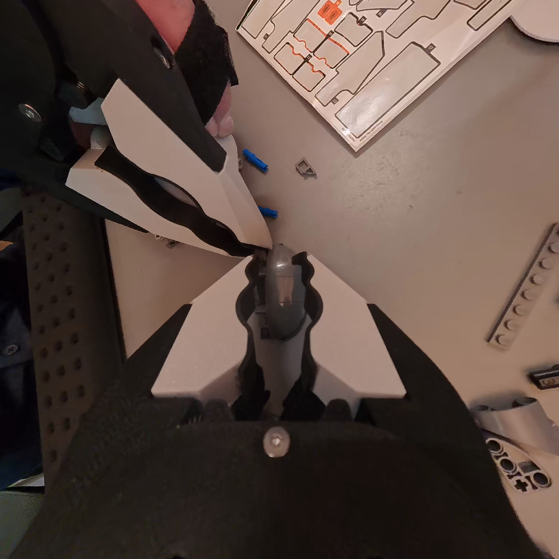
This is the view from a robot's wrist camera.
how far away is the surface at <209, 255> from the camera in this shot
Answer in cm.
It's about 18.4 cm away.
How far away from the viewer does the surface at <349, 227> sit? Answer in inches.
Somewhere near 5.8 in.
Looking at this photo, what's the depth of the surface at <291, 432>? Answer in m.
0.051 m from the camera.
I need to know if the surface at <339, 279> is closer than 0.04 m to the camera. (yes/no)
No
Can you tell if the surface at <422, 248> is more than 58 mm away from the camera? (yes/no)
Yes
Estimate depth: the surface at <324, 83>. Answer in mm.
About 158 mm from the camera.
